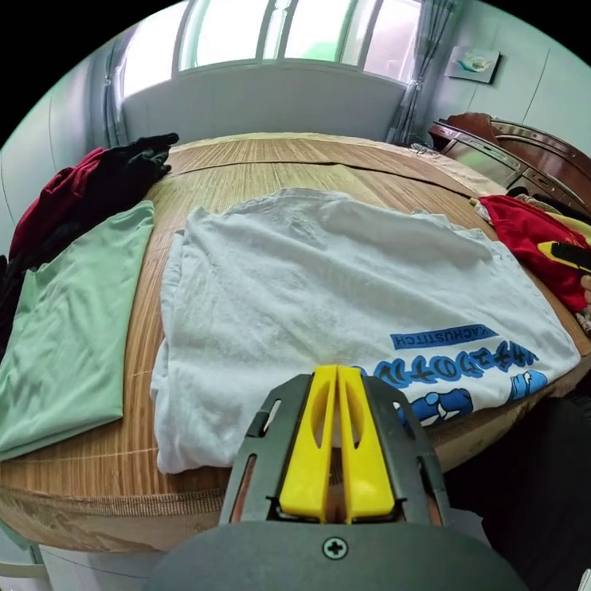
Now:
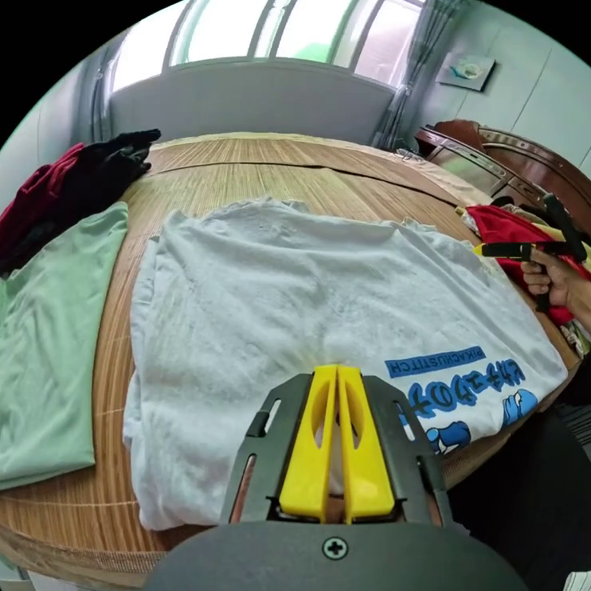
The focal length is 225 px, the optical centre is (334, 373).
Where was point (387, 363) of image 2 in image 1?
[392, 336]
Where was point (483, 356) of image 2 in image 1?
[490, 335]
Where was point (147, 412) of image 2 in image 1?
[173, 368]
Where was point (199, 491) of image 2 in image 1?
[213, 434]
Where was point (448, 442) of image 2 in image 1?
[448, 407]
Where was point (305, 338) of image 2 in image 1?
[315, 311]
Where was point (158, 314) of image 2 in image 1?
[186, 291]
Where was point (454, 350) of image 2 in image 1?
[460, 326]
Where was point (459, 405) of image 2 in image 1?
[463, 376]
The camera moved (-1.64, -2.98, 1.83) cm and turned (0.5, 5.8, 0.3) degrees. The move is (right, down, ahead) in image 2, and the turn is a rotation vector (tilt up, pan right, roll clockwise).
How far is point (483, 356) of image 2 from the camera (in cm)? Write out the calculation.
Same point in image 1: (490, 335)
Lens distortion: too large to triangulate
Depth ≈ 27.4 cm
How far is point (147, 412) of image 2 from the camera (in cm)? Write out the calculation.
Same point in image 1: (173, 368)
Lens distortion: too large to triangulate
Depth ≈ 12.8 cm
